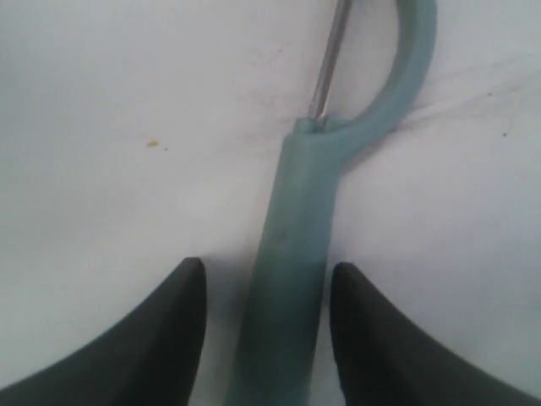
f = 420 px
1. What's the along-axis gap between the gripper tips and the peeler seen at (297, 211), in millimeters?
About 8 mm
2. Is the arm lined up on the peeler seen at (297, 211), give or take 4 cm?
Yes
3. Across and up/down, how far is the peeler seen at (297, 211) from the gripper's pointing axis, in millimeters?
7 mm right, 25 mm up
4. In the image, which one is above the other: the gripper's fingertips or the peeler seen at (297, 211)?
The peeler seen at (297, 211)
